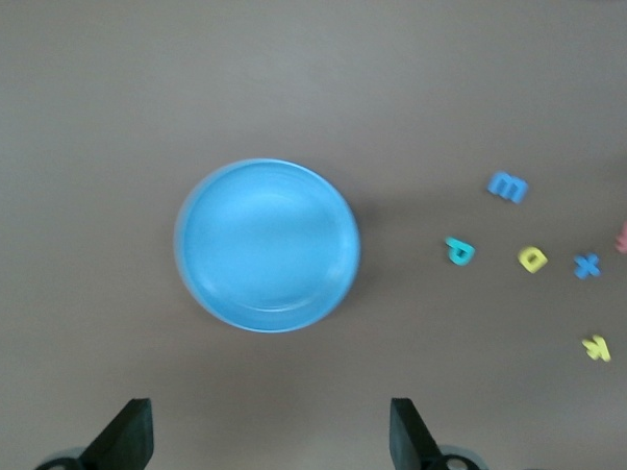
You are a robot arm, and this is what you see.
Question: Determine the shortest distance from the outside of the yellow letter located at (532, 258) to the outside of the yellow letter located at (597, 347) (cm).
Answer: 11.7 centimeters

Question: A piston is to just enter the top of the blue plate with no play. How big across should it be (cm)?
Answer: 18.8 centimeters

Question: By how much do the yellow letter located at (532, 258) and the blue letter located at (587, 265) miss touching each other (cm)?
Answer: 3.1 centimeters

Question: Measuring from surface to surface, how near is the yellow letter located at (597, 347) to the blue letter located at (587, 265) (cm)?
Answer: 7.9 centimeters

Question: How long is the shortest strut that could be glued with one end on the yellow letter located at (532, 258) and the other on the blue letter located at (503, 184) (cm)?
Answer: 5.5 centimeters

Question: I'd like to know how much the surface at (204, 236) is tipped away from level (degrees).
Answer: 22 deg

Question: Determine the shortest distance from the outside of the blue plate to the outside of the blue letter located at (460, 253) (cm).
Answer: 10.4 centimeters

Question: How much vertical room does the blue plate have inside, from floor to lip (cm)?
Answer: 2.0 centimeters

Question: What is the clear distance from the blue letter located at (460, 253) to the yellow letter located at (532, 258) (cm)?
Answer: 5.5 centimeters

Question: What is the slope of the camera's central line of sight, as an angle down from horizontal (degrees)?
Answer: 77 deg

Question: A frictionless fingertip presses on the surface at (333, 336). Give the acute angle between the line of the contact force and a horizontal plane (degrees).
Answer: 90 deg

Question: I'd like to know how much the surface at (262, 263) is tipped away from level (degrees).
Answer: 2 deg

